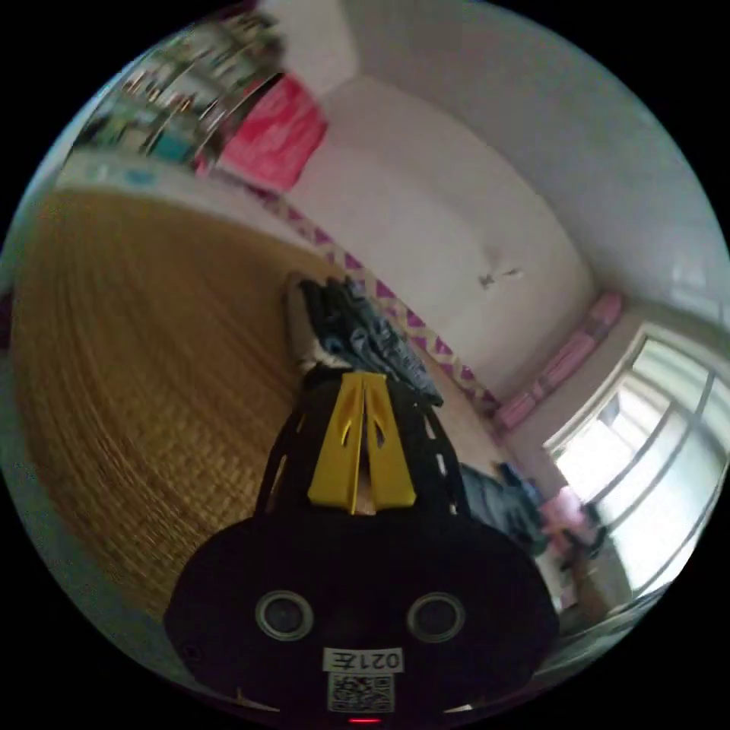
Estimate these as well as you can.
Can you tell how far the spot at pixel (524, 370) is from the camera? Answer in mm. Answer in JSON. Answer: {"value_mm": 2268}
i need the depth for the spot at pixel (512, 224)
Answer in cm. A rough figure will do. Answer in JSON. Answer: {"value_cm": 171}
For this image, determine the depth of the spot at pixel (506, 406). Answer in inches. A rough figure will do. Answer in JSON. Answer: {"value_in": 88}
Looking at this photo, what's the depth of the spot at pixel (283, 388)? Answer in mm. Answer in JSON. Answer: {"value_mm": 334}
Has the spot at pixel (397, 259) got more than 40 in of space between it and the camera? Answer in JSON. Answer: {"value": true}
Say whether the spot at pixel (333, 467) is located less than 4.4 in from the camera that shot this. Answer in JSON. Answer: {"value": true}
